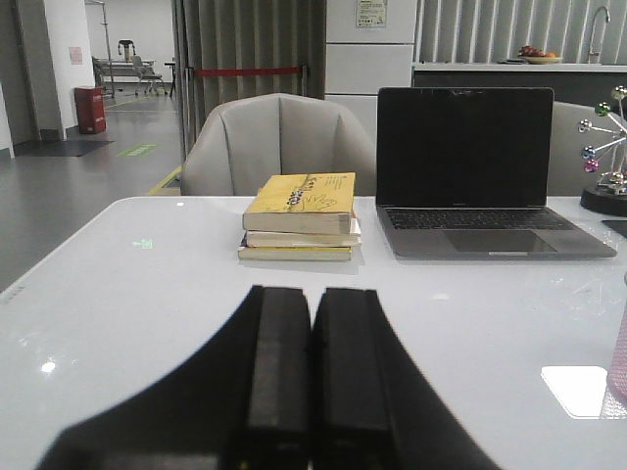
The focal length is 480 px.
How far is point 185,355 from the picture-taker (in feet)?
1.481

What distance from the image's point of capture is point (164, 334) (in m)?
0.486

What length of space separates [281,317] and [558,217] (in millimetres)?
823

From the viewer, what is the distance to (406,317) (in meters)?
0.517

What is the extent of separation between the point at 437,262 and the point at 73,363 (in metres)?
0.445

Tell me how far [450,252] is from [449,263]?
0.97 inches

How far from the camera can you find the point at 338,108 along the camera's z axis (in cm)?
124.6

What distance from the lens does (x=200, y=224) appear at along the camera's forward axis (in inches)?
31.39

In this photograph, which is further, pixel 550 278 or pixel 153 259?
pixel 153 259

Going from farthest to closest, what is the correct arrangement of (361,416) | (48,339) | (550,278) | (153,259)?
(153,259) → (550,278) → (48,339) → (361,416)

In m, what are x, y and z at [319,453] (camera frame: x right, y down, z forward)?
(0.001, 0.034, 0.069)

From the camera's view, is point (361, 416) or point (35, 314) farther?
point (35, 314)

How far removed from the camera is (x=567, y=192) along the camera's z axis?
113.3 centimetres

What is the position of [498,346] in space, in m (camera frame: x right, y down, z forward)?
(0.178, 0.128, 0.468)

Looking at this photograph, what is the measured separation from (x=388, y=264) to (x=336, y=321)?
558 millimetres

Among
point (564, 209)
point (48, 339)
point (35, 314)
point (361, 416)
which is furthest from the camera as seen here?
point (564, 209)

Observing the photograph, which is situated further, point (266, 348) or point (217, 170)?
point (217, 170)

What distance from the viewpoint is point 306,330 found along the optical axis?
0.099m

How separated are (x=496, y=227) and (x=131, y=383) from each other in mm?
578

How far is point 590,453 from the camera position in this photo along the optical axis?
341 millimetres

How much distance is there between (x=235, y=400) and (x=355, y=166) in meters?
1.100

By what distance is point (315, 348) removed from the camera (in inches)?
3.72

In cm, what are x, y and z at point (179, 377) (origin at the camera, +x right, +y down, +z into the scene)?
(-2.2, 2.7, 7.9)
